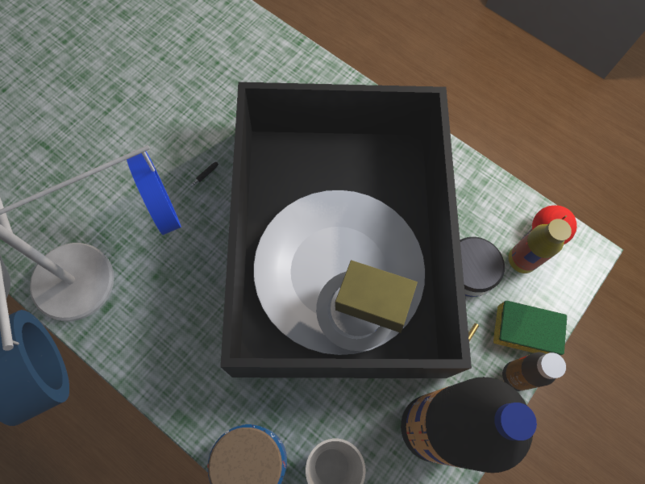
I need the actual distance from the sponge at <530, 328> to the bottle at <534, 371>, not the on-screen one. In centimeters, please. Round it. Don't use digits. ten centimetres
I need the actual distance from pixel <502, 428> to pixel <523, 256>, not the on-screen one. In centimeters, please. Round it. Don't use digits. thirty-eight centimetres
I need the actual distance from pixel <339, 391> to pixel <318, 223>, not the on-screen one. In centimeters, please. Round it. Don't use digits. twenty-five centimetres
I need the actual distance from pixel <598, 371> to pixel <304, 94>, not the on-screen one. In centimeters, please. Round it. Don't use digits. one hundred twenty-two centimetres
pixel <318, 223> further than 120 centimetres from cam no
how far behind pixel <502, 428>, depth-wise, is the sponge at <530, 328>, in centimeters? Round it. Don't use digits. thirty-one centimetres
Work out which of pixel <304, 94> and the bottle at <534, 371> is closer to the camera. the bottle at <534, 371>
